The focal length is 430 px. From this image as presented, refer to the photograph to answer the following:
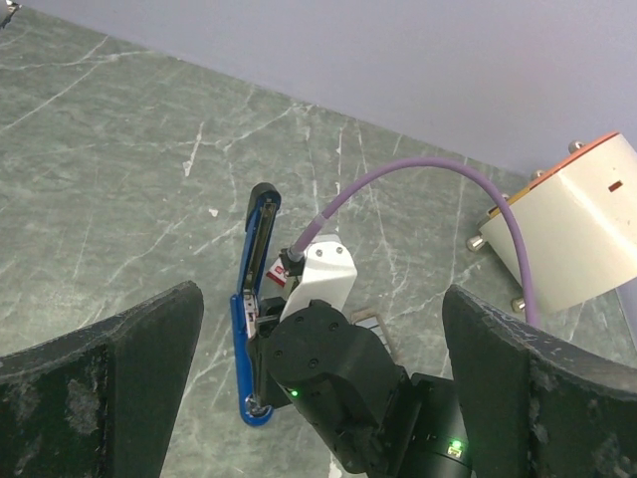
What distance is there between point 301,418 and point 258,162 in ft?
1.20

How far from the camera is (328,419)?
26.8cm

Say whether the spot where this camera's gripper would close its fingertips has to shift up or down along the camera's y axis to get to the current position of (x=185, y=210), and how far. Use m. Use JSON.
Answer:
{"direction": "up", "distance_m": 0.055}

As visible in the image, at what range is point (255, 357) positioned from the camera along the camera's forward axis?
1.402 ft

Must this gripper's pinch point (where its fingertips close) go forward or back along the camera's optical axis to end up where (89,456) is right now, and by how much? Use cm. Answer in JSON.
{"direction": "back", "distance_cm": 6.6}

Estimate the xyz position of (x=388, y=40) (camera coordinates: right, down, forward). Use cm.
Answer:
(10.8, -30.5, 65.4)

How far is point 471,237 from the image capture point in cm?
74.2

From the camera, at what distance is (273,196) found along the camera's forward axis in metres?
0.45

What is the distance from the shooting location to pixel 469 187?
2.645 feet

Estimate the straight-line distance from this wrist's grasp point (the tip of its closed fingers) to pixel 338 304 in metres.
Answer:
0.22

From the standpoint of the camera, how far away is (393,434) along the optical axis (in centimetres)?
27.1

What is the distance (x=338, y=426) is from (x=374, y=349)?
60 mm

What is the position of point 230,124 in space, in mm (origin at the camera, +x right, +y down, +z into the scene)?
(-135, -176, 669)

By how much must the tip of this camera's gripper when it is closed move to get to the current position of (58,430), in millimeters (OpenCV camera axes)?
(-45, 14, -75)

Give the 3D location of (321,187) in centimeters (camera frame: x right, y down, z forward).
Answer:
(0.6, -8.0, 67.5)

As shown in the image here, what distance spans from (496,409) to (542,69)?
0.74 metres

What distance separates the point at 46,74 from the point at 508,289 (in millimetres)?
766

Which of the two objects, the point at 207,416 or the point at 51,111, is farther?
the point at 51,111

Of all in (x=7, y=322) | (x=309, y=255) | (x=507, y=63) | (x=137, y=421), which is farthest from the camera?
(x=507, y=63)

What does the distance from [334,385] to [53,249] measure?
39.4 cm

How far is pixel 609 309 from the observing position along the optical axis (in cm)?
78.7

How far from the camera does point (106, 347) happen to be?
9.1cm

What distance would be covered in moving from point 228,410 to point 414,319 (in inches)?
11.32

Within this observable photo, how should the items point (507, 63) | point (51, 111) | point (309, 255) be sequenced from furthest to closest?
point (507, 63) > point (51, 111) > point (309, 255)

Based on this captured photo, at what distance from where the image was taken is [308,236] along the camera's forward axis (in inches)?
13.47

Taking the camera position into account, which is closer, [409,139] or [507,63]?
[507,63]

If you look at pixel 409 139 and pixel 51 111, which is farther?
pixel 409 139
